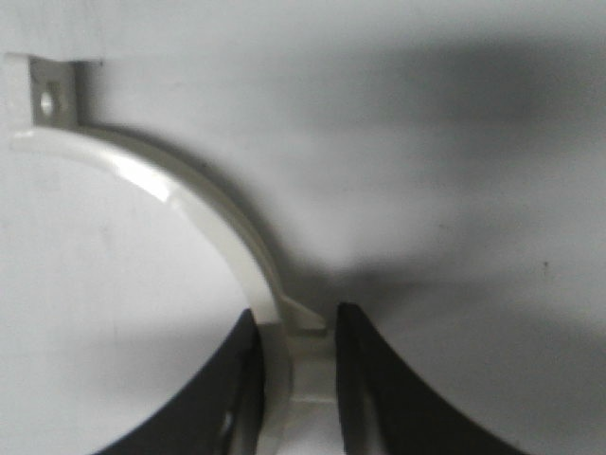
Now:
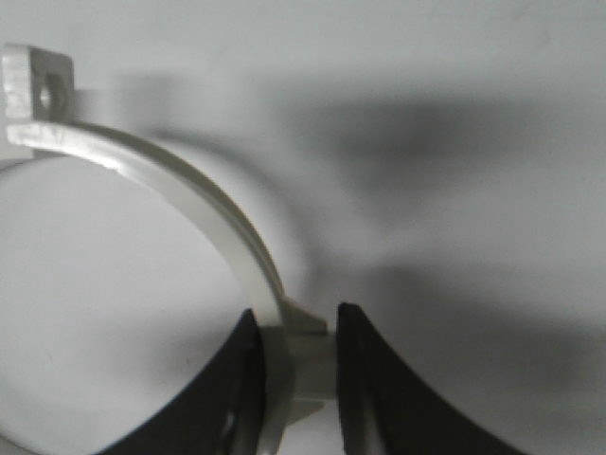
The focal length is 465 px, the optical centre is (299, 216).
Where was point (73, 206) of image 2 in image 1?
out of view
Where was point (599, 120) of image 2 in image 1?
out of view
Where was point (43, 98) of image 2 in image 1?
moved
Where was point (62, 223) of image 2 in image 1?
out of view
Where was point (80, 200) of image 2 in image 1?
out of view
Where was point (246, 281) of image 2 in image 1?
moved
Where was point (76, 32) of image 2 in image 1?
out of view
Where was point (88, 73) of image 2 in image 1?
out of view
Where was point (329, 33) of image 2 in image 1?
out of view
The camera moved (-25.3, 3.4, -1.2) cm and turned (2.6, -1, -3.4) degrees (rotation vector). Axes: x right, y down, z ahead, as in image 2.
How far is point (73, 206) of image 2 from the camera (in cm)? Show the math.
Same point in image 1: out of view, so can't triangulate
Estimated depth ~ 14.6 cm
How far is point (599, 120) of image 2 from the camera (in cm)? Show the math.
Same point in image 1: out of view, so can't triangulate
Estimated depth ~ 14.0 cm
